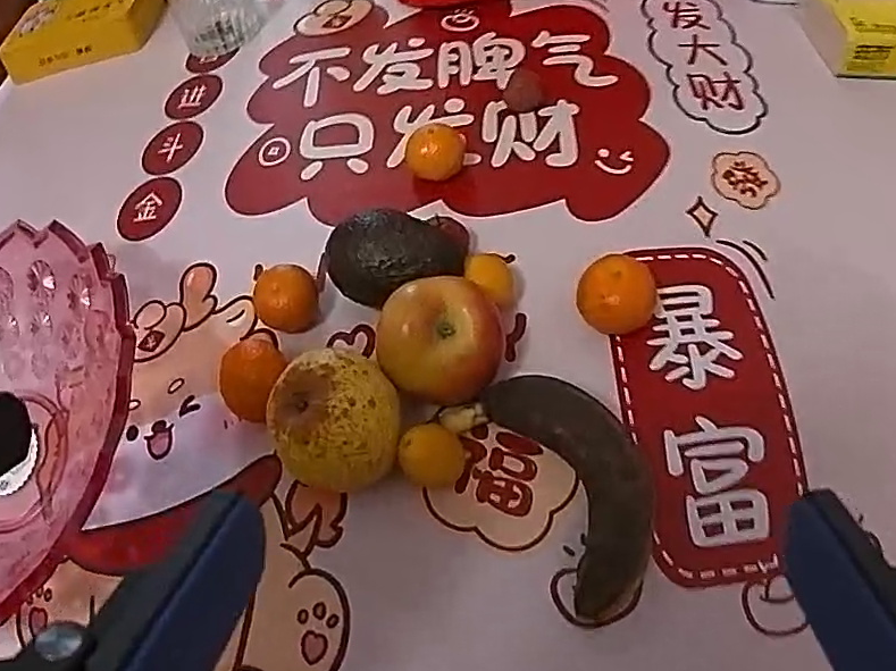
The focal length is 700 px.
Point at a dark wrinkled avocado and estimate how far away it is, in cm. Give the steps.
Location: (379, 250)
Endpoints: (329, 276), (441, 230)
Size in the image = √((441 - 329)² + (276 - 230)²) = 121 px
Actual size ≈ 7.0 cm
Depth = focal length × actual size / size in the image = 700 × 7.0 / 121 = 40.5 cm
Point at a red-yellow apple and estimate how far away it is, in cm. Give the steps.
Location: (442, 326)
Endpoints: (378, 320), (503, 355)
Size in the image = √((503 - 378)² + (355 - 320)²) = 130 px
Actual size ≈ 6.6 cm
Depth = focal length × actual size / size in the image = 700 × 6.6 / 130 = 35.5 cm
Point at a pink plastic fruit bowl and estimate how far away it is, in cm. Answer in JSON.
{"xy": [32, 311], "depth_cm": 38.4}
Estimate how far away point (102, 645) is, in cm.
6.8
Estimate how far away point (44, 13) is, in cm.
60.4
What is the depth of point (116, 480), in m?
0.350
